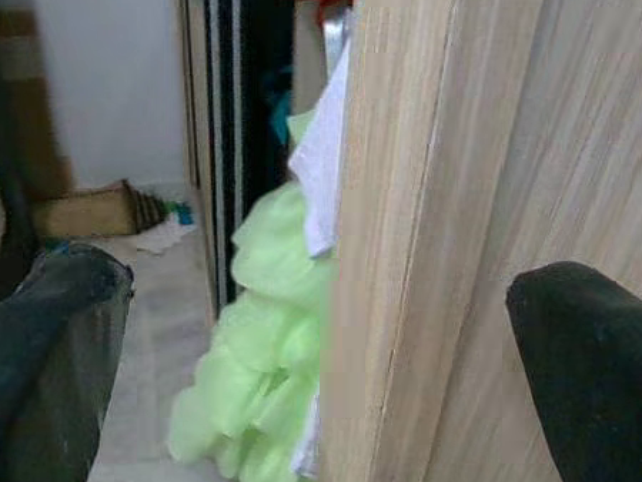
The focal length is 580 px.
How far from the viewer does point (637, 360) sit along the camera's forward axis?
7.2 cm

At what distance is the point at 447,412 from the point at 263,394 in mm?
504

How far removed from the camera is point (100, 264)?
8.9 centimetres

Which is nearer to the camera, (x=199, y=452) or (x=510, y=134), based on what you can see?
(x=510, y=134)

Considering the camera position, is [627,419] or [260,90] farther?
[260,90]

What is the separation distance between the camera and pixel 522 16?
100mm

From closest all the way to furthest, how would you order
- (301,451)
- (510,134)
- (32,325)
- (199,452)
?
(32,325), (510,134), (301,451), (199,452)

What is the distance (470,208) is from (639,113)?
38 millimetres

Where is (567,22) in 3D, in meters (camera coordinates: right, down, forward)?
(0.042, -0.037, 0.104)

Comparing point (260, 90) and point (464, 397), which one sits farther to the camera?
point (260, 90)

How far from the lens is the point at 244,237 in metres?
0.711

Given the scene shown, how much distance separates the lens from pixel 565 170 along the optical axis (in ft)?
0.385

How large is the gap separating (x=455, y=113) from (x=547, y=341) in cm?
4.1

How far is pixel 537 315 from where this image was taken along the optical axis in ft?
0.315

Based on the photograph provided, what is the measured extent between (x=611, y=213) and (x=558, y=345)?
0.161ft

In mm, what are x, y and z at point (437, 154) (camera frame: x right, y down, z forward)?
(20, -15, 105)

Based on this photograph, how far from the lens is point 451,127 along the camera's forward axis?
105 millimetres

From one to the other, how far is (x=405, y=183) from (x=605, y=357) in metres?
0.050

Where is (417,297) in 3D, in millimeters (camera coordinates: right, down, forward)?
(19, 11, 117)

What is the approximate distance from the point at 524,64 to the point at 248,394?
0.572 metres

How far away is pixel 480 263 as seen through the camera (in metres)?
0.118

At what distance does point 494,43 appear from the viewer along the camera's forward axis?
101mm

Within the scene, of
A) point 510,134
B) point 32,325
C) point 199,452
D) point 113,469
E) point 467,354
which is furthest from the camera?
point 113,469
